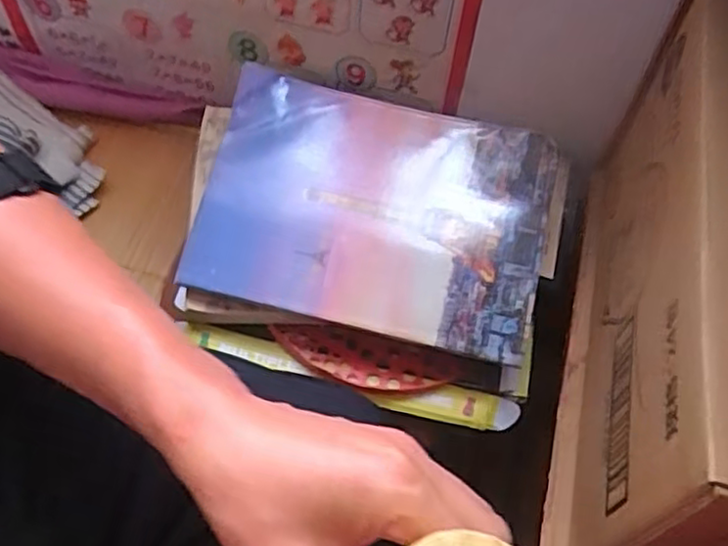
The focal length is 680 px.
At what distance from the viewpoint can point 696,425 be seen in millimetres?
273

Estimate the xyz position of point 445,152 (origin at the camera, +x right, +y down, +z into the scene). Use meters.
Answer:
(0.063, -0.093, 0.523)

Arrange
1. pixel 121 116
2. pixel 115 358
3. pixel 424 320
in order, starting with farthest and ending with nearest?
pixel 121 116, pixel 424 320, pixel 115 358

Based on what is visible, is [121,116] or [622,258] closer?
[622,258]

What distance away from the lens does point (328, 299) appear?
495mm

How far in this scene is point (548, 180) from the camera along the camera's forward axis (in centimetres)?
52.0

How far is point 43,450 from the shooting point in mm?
383

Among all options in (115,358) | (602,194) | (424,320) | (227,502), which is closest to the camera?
(227,502)

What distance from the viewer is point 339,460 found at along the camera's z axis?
26.5 cm

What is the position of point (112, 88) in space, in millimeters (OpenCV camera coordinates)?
(-255, -186, 688)

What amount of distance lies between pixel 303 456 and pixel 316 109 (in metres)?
0.332

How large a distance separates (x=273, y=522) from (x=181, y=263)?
276mm

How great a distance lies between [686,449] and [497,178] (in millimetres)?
283

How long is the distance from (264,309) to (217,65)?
287 millimetres

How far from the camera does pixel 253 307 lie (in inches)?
19.58

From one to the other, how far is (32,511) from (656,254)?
382 mm

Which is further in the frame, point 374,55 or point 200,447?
point 374,55

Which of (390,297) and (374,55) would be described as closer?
(390,297)

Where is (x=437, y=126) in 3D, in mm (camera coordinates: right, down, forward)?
(58, -114, 532)

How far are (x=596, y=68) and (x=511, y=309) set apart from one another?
308 mm

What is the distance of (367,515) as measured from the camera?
0.256 metres

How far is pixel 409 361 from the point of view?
0.519 meters

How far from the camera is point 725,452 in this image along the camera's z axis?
25.5 cm
